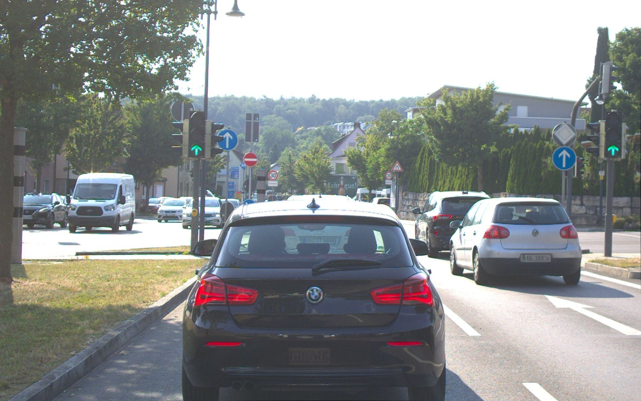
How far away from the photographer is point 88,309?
13069mm

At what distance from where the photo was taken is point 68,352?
31.8 ft

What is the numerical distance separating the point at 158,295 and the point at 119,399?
685cm

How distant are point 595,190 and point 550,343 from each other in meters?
44.9

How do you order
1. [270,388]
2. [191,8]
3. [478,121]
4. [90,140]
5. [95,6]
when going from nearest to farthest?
1. [270,388]
2. [95,6]
3. [191,8]
4. [478,121]
5. [90,140]

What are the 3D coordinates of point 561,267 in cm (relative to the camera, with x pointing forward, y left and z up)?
(1830, -389, -113)

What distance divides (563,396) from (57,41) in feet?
27.6

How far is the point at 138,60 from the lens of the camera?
50.0ft

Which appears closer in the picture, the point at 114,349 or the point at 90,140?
the point at 114,349

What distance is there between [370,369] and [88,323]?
5.67 metres

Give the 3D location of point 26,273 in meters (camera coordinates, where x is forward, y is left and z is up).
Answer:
(19.20, 4.90, -1.28)

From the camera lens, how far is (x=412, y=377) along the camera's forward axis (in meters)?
6.90

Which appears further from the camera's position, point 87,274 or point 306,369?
point 87,274

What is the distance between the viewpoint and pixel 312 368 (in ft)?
22.3

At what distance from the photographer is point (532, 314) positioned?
14.3m

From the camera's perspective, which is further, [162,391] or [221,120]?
[221,120]

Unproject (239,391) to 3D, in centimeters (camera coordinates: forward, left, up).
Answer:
(695, 48, -118)

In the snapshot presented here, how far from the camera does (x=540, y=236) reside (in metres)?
18.2

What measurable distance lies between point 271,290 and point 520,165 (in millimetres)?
57418

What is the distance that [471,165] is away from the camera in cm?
6719

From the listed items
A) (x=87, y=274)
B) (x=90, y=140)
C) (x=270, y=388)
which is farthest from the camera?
(x=90, y=140)

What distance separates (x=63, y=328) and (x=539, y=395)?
5.07m

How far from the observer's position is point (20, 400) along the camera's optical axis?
25.1 feet
